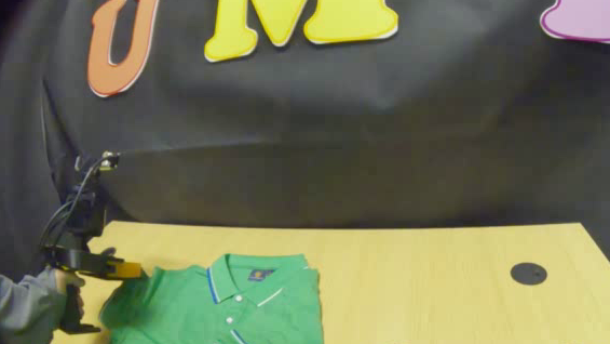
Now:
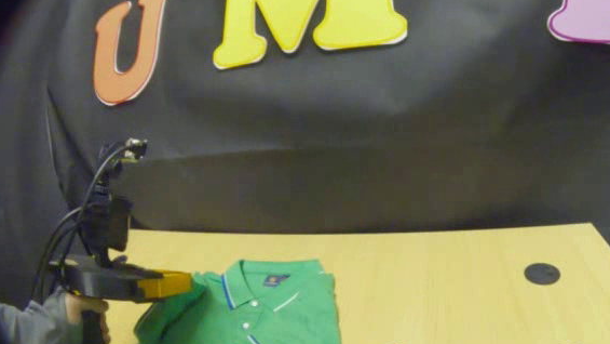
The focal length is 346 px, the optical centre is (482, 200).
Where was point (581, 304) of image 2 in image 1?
[567, 305]
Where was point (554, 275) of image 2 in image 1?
[541, 275]
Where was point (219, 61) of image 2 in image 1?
[210, 53]
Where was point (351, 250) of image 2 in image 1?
[337, 246]
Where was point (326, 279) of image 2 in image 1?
[311, 275]
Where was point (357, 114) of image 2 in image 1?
[346, 108]
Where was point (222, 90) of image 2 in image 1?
[213, 82]
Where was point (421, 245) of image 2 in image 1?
[407, 241]
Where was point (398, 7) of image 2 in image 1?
[390, 1]
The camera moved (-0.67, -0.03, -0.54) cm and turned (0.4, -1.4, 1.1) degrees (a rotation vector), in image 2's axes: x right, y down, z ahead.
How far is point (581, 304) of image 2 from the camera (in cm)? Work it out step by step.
Same point in image 1: (567, 305)
Lens distortion: too large to triangulate
Estimated depth ≈ 42.9 cm
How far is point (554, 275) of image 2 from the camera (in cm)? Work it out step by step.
Same point in image 1: (541, 275)
Lens distortion: too large to triangulate
Estimated depth ≈ 48.8 cm
